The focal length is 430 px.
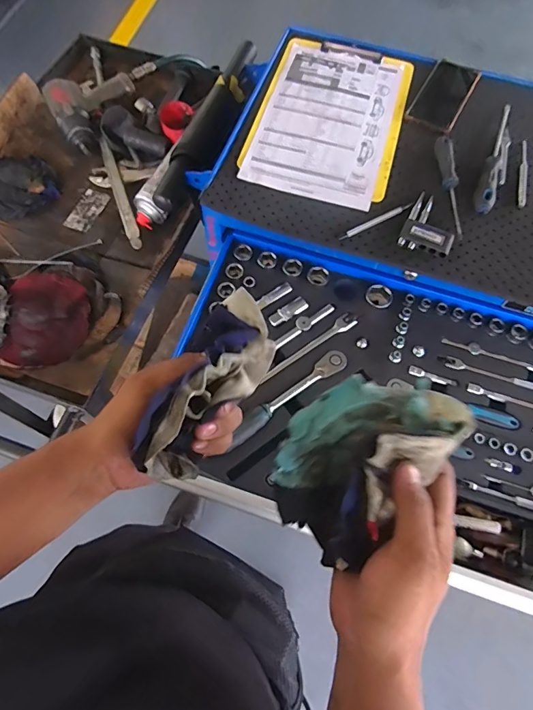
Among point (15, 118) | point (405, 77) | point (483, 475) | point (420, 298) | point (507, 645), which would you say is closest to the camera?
point (483, 475)

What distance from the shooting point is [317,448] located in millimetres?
321

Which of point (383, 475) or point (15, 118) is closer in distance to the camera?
point (383, 475)

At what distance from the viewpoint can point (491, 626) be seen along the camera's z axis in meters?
1.303

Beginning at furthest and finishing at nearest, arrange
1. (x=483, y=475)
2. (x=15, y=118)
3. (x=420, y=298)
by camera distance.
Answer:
(x=15, y=118)
(x=420, y=298)
(x=483, y=475)

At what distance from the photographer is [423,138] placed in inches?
28.03

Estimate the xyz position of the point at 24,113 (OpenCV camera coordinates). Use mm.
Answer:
(-499, -499, 888)

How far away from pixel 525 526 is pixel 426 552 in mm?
398

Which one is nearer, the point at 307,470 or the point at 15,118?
the point at 307,470

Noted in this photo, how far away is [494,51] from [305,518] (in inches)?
110.52

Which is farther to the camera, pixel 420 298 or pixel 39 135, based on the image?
pixel 39 135

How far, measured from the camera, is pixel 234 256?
71.7 centimetres

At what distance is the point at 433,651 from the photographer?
1.328 meters

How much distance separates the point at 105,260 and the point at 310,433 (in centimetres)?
60.1

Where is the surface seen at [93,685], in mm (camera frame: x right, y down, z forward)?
(-104, 199, 259)

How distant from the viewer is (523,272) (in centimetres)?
61.8

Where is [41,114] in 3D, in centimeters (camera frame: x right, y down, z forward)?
(-48.6, -51.8, 92.6)

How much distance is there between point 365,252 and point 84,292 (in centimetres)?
47.3

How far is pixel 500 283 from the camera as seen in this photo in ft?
1.997

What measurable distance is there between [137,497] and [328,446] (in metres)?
1.105

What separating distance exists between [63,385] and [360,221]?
1.796 ft

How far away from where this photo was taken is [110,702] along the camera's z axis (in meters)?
0.252

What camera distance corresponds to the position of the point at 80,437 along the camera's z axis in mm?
330
